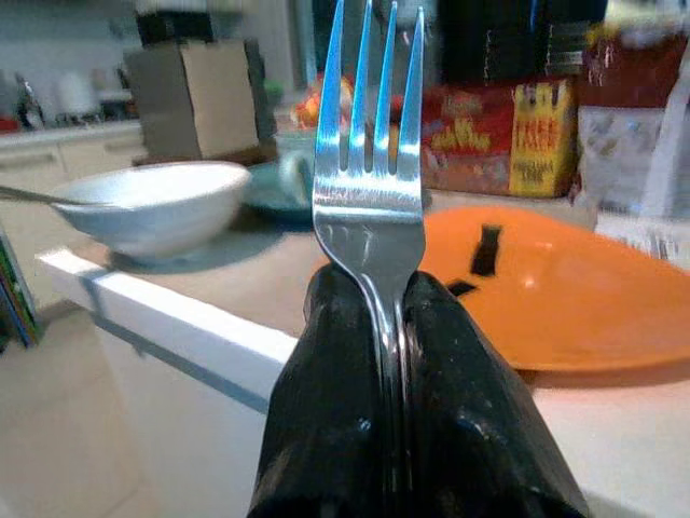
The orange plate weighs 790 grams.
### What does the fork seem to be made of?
It seems to be made of shiny metal.

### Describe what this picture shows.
A black gripper holds a fork upright in front of a kitchen counter with a white bowl, an orange plate and some food packages on it.

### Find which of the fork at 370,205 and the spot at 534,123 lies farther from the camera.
the spot at 534,123

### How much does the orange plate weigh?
790 grams

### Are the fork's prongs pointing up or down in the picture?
The prongs are pointing up.

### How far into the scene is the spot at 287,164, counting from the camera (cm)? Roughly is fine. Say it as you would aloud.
forty centimetres

